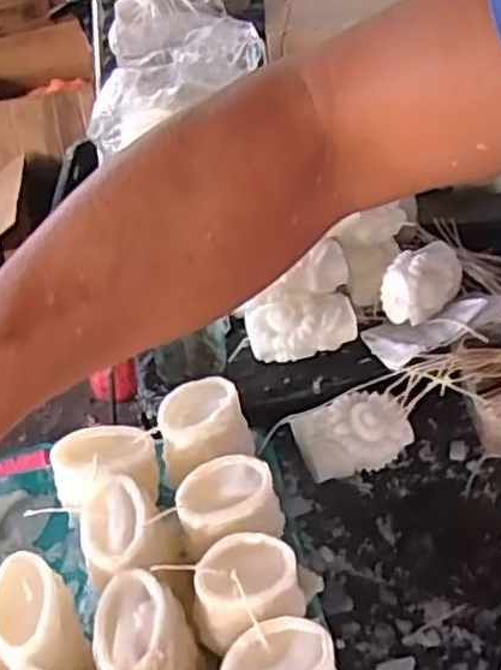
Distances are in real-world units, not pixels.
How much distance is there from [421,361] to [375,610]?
21.4 centimetres

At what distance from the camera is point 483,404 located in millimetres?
649

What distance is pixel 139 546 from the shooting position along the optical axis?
0.538 meters

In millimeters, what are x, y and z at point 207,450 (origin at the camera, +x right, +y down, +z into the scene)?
(-35, 92, 611)

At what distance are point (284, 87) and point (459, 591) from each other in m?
0.435

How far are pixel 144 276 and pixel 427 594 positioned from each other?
0.396m

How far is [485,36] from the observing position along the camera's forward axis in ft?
0.919

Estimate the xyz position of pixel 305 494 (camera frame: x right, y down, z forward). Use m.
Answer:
(0.048, 0.140, 0.673)

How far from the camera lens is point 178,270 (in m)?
0.333

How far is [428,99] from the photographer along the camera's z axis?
0.298 meters

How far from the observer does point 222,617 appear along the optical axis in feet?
1.705

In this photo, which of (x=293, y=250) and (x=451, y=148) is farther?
(x=293, y=250)

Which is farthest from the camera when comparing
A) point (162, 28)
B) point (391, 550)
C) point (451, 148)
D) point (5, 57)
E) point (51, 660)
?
point (5, 57)

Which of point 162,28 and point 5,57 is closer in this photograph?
point 162,28

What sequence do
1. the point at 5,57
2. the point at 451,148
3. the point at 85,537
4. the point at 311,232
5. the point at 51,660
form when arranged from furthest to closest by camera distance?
the point at 5,57
the point at 85,537
the point at 51,660
the point at 311,232
the point at 451,148

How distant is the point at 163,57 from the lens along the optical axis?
0.820 metres

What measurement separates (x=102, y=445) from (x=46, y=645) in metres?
0.157

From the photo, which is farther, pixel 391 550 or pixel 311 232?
pixel 391 550

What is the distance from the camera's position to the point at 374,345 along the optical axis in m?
0.712

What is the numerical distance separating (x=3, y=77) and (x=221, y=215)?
1.834 meters

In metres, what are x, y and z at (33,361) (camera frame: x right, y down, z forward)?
(-0.093, 0.011, 0.322)

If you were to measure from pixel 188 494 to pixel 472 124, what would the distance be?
0.359m

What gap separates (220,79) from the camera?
728 millimetres
